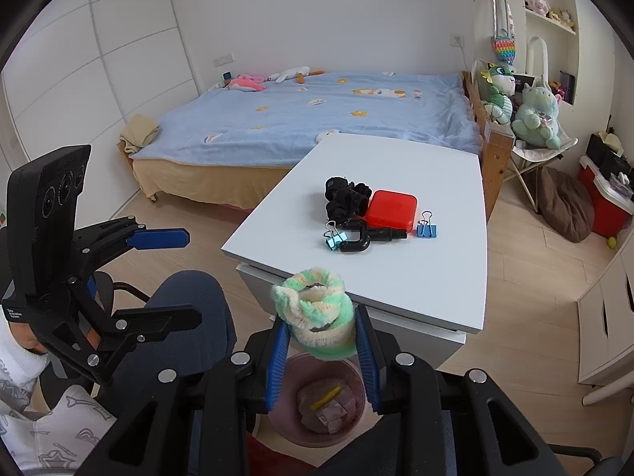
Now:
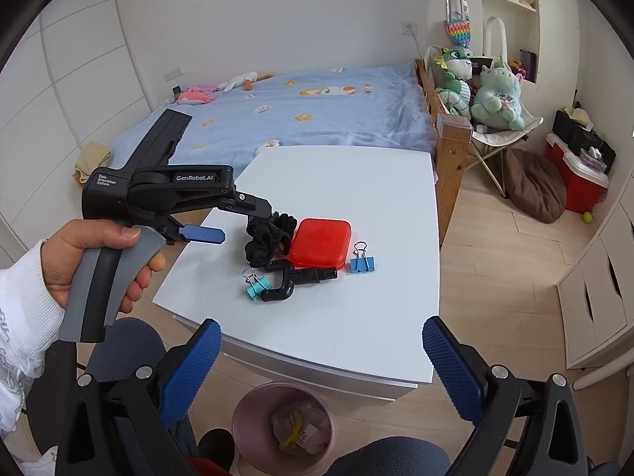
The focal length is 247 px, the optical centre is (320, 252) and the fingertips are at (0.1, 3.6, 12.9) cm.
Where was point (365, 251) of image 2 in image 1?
[429, 220]
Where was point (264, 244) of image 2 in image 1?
[344, 204]
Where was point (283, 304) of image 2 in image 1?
[359, 255]
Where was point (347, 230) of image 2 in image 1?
[414, 203]
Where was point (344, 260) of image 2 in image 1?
[412, 225]
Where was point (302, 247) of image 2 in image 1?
[377, 211]
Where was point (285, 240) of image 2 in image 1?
[363, 203]
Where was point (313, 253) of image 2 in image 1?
[387, 216]
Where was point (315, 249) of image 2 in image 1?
[388, 213]
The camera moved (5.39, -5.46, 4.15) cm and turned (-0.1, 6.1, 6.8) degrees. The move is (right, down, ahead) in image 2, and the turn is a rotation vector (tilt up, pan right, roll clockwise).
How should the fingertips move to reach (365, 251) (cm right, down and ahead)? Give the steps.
Same point in image 1: (429, 220)
Lens distortion: too large to triangulate
Depth by eye ~ 27.9 cm
Right of the camera = (x - centre x) * depth / focal length = (365 - 320) * 27.9 / 247 = 5.1 cm
Down from the camera = (y - centre y) * depth / focal length = (251 - 252) * 27.9 / 247 = -0.1 cm
From the fingertips = (right, down, depth) - fingertips = (5.1, -0.1, 27.9) - (0.1, 3.6, 12.9) = (5.0, -3.7, 15.0) cm
Between the fingers? no
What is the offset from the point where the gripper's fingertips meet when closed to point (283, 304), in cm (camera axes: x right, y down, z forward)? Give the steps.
Same point in image 1: (359, 255)
Lens distortion: small
With the camera's turn undone = (359, 255) rotated by (0.1, -6.1, -6.8) degrees = (333, 251)
Disparity in y = 251 - 304 = -53 px
Pixels from centre = 251 - 252 = -1 px
Depth = (focal length * move down - pixels from centre * move ahead) / disparity = (247 * (-5.46) - (-1) * 4.15) / (-53) = (-1348.62 - (-4.15)) / (-53) = -1344.47 / (-53) = 25.4 cm
Right of the camera = (x - centre x) * depth / focal length = (283 - 320) * 25.4 / 247 = -3.8 cm
Down from the camera = (y - centre y) * depth / focal length = (304 - 252) * 25.4 / 247 = 5.3 cm
From the fingertips = (right, down, depth) - fingertips = (-3.8, 5.3, 25.4) - (0.1, 3.6, 12.9) = (-3.9, 1.7, 12.5) cm
Between the fingers? no
